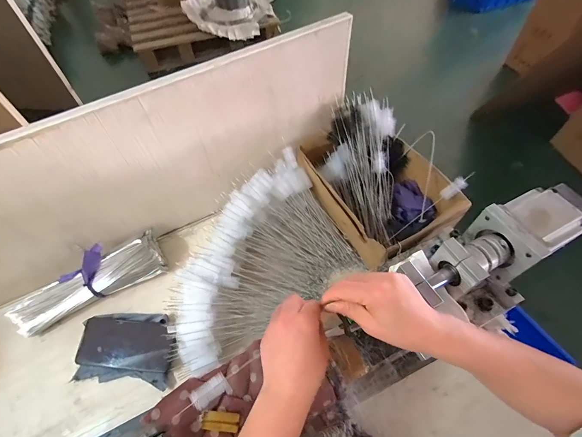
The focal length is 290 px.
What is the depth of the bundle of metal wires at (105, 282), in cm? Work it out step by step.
Endpoints: (17, 327), (160, 250)
True size ≈ 29.4 cm
Apparent size = √((160 − 17)² + (327 − 250)²) = 162 px
Depth = focal length × true size ÷ apparent size = 290 × 29.4 ÷ 162 = 52.6 cm
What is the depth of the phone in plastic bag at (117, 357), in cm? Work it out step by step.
Endpoints: (75, 355), (173, 354)
True size ≈ 16.1 cm
Apparent size = √((173 − 75)² + (355 − 354)²) = 98 px
Depth = focal length × true size ÷ apparent size = 290 × 16.1 ÷ 98 = 47.6 cm
